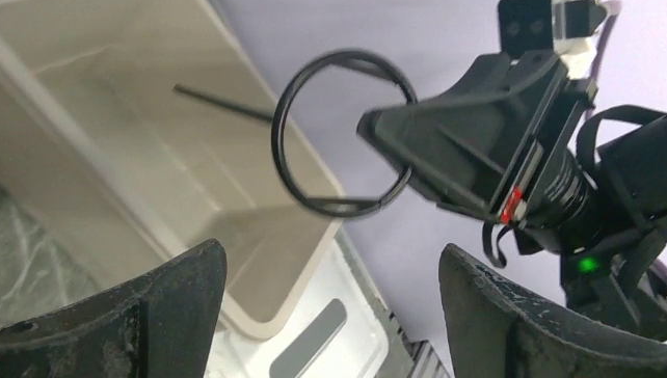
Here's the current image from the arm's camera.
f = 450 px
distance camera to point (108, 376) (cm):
8
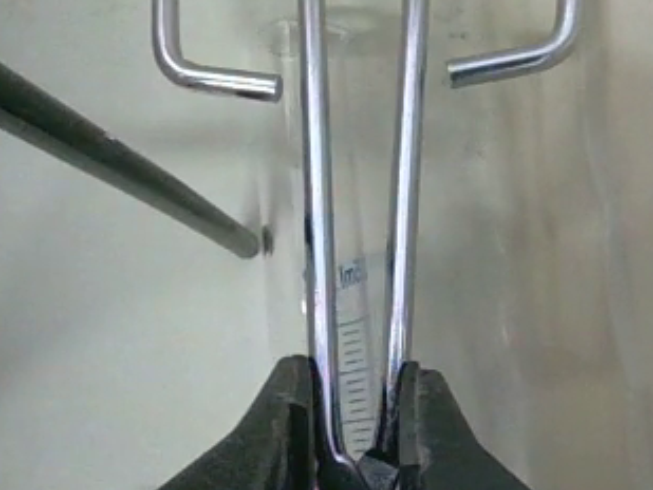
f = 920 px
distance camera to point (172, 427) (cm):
19
